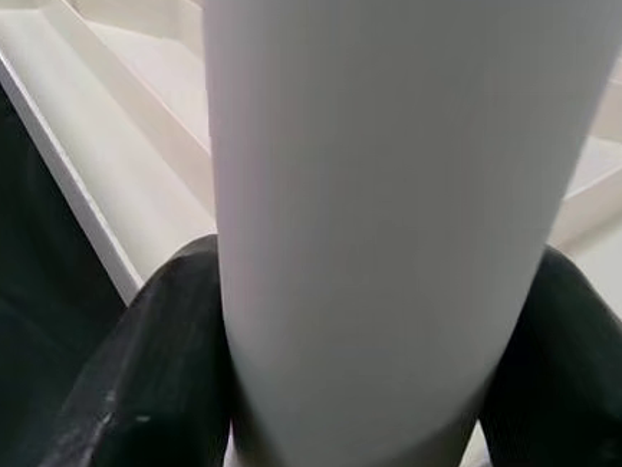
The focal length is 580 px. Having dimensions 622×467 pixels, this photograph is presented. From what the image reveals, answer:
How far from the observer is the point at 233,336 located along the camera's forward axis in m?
0.064

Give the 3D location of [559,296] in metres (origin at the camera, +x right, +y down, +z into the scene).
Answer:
(0.028, 0.007, 0.066)

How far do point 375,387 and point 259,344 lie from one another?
13 mm

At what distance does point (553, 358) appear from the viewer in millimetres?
61

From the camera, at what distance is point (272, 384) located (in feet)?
0.207

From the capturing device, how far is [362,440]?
6.4cm

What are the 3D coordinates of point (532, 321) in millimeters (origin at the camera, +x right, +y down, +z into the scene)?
(24, 9, 64)

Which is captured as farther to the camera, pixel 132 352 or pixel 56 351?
pixel 56 351

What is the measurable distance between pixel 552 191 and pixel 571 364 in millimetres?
18

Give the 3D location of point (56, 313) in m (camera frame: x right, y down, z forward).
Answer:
(-0.079, 0.025, 0.180)

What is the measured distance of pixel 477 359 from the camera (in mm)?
62

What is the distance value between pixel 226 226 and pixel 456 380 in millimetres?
29

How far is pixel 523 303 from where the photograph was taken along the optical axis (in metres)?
0.064

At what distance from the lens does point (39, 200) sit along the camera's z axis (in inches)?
8.79

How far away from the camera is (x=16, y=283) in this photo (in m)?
0.189

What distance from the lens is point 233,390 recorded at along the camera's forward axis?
6.8 cm

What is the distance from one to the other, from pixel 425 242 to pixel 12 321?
163 mm

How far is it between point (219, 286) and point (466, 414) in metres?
0.032

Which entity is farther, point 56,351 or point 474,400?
point 56,351

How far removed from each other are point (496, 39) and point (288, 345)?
0.035m

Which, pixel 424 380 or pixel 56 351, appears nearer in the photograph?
pixel 424 380
